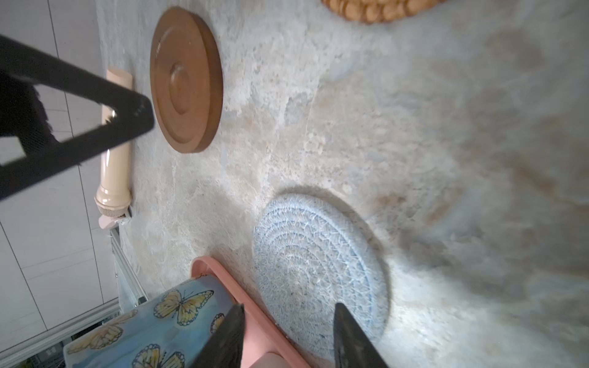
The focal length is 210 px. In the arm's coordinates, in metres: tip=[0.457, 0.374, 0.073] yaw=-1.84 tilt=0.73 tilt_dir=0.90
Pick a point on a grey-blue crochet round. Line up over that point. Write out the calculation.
Grey-blue crochet round: at (321, 270)
Where the gripper would land: (329, 271)
Error right in the picture ≈ -0.006 m
Error up in the picture ≈ -0.003 m
Picture right, in the arm's axes = (cos(yaw), sin(yaw)) = (cos(-1.84), sin(-1.84)) = (-0.266, -0.964)
Picture up, in the arm's axes = (-sin(yaw), cos(yaw)) = (0.964, -0.266)
Move = error right × picture right + error up × picture up = -0.006 × (-0.266, -0.964) + (-0.003) × (0.964, -0.266) = (-0.001, 0.007) m
New position = tip + move = (0.457, 0.374) + (-0.001, 0.007) = (0.456, 0.381) m
Distance to move = √((-0.001)² + 0.007²) = 0.007 m
Lined up before the move (within 0.02 m)? 0.007 < 0.02, so yes
